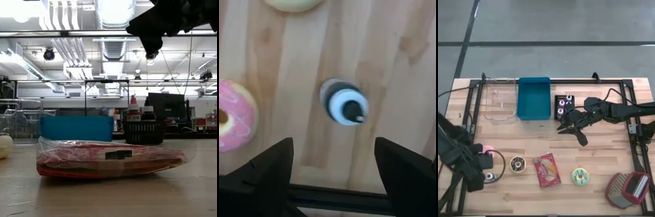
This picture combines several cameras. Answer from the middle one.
Are my finger tips less than 8.7 centimeters off from the small dark bottle at <345, 106>? Yes or no? yes
